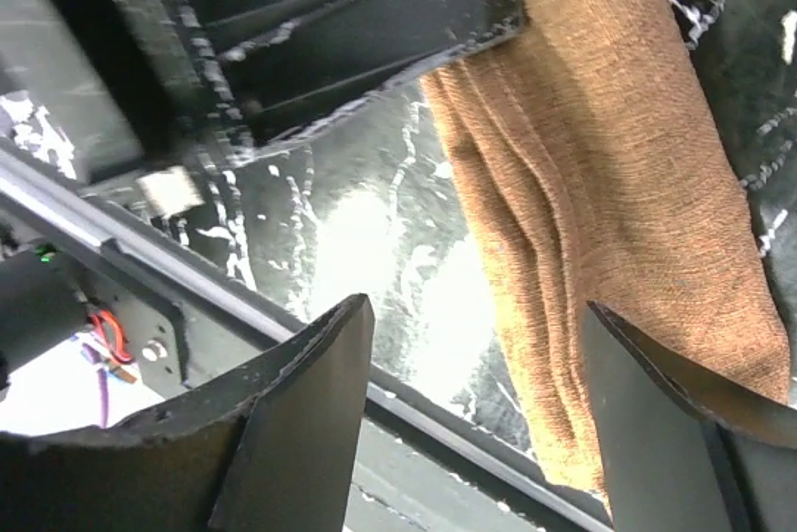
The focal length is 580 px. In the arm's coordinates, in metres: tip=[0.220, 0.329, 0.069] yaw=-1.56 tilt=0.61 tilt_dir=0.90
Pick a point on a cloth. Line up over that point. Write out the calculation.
Cloth: pixel (600, 195)
Where the gripper would land: (527, 252)
Gap right in the image ≈ 0.018 m
Gap up in the image ≈ 0.019 m
Image right, in the arm's axes = (cos(yaw), sin(yaw)) = (cos(-1.56), sin(-1.56)) = (0.011, -1.000)
Image up, in the arm's axes = (-sin(yaw), cos(yaw)) = (1.000, 0.011)
Move = gap right × image right + gap up × image up = 0.018 × (0.011, -1.000) + 0.019 × (1.000, 0.011) = (0.019, -0.018) m
New position = tip + move = (0.220, 0.329) + (0.019, -0.018) = (0.239, 0.311) m
Distance to move = √(0.019² + (-0.018)²) = 0.026 m
Lined up to begin with (within 0.02 m)? 0.026 ≥ 0.02, so no
